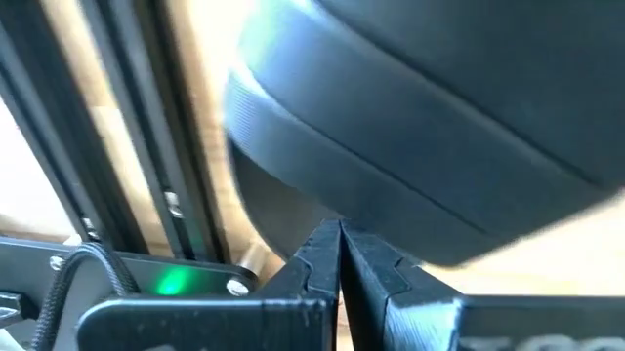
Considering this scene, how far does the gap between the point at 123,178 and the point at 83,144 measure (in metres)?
0.03

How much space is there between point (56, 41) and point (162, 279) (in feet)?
0.40

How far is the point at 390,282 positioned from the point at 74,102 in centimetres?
15.7

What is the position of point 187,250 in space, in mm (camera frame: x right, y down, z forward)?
(-65, 37, 162)

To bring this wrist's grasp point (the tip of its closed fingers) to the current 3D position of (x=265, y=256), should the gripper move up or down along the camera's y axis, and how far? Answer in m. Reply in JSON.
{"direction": "down", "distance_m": 0.025}

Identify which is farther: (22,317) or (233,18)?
(22,317)

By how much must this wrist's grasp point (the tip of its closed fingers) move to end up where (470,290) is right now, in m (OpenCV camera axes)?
(0.070, 0.039, 0.053)

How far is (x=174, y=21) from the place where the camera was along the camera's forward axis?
117 mm

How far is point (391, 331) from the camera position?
0.189 feet

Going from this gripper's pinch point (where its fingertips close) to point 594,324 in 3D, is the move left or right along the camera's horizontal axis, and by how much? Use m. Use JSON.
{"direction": "right", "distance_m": 0.022}

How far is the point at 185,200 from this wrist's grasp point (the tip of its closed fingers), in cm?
7.8

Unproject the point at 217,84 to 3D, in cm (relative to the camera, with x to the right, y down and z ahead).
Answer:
(-4.0, -3.8, 12.8)

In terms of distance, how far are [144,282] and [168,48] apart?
12.5 centimetres

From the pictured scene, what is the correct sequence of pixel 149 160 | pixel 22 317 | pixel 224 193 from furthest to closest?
pixel 22 317 > pixel 224 193 > pixel 149 160

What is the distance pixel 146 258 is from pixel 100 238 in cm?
3.0

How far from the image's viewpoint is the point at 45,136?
0.14 m

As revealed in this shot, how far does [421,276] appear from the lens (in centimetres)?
6.5

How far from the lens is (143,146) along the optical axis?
13.2 centimetres

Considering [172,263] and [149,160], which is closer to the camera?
[149,160]

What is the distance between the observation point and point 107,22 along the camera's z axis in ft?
0.36

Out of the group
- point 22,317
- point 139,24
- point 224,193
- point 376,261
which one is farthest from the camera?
point 22,317

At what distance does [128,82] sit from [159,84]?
0.48 inches

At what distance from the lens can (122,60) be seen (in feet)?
0.38

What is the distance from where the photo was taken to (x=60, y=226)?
0.638 ft

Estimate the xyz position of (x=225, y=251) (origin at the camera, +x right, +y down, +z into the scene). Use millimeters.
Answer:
(-50, 41, 177)

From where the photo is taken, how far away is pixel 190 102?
0.13 metres
